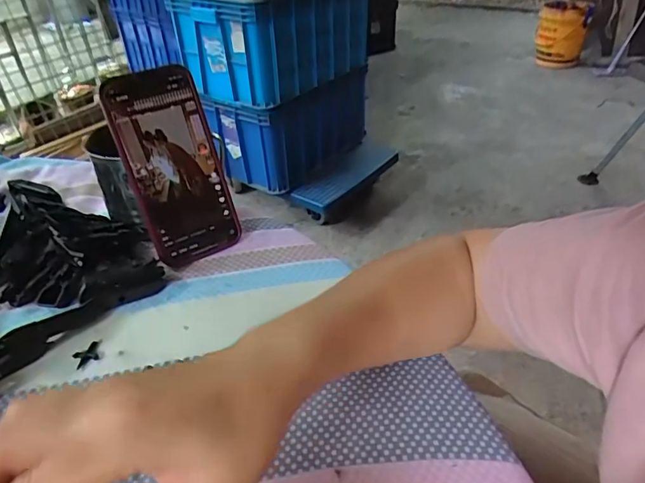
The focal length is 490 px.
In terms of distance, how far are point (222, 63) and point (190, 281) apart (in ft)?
4.40

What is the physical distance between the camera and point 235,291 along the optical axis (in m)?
0.40

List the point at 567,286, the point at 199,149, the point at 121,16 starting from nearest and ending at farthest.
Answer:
the point at 567,286 → the point at 199,149 → the point at 121,16

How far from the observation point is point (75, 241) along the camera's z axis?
0.41m

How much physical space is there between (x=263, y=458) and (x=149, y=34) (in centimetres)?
247.4

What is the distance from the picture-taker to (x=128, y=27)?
2.41 meters

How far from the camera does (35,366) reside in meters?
0.35

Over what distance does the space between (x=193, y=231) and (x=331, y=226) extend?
4.617 ft

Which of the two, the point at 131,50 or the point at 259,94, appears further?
the point at 131,50

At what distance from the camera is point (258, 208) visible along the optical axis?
1.96 m

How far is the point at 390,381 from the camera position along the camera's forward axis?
0.33 metres

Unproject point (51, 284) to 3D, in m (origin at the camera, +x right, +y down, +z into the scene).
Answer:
(-0.218, 0.034, 0.398)

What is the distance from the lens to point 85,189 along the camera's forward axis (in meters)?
0.54

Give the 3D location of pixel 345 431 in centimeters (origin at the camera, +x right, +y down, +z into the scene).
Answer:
(1.4, 11.5, 30.0)

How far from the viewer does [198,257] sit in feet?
1.44

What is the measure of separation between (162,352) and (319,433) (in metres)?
0.13

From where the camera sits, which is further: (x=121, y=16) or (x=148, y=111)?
(x=121, y=16)

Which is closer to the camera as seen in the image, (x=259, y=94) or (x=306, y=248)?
(x=306, y=248)

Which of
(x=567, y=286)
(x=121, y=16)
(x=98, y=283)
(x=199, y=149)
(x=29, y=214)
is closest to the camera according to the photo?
(x=567, y=286)

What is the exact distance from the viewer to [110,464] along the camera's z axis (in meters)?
0.18

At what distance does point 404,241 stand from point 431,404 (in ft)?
4.98

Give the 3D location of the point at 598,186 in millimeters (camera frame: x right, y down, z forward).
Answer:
(1191, -239, 2131)

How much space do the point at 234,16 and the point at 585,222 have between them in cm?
141.7
